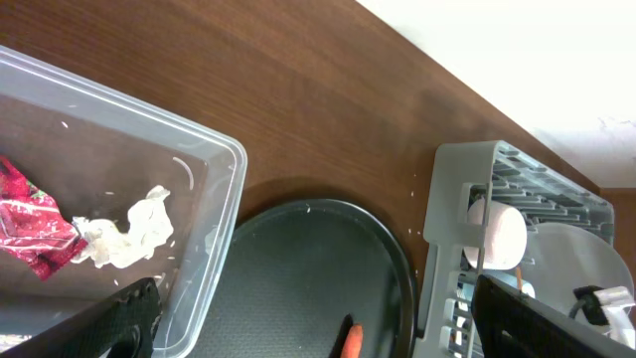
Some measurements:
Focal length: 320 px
**Question:** Would pushing the red wrapper at (41, 239) toward the gripper mean moving it rightward in the camera's view?
**Answer:** yes

**Question:** If the red wrapper at (41, 239) swapped spots with whatever lies at the centre of the frame, would the red wrapper at (41, 239) head right or left?
**Answer:** right

**Question:** As the wrist camera sees it, which direction, left or right, brings the gripper toward contact with the white tissue at (113, 248)?
**Answer:** left

